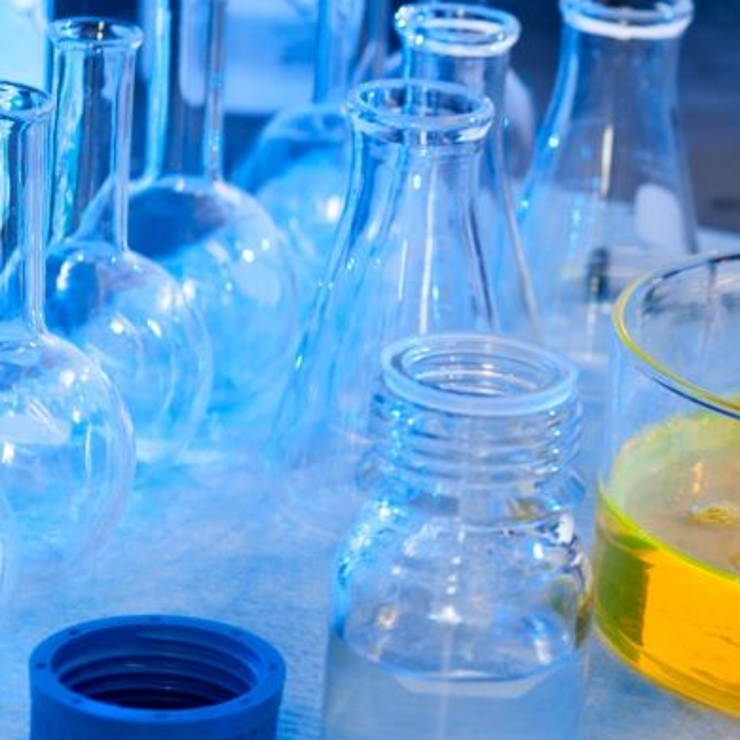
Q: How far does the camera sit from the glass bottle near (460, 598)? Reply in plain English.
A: It's about 70.2 centimeters away.
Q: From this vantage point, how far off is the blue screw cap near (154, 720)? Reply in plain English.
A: 68.6 centimeters or so.
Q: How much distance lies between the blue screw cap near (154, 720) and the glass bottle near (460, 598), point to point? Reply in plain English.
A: Somewhere around 6.7 centimeters.
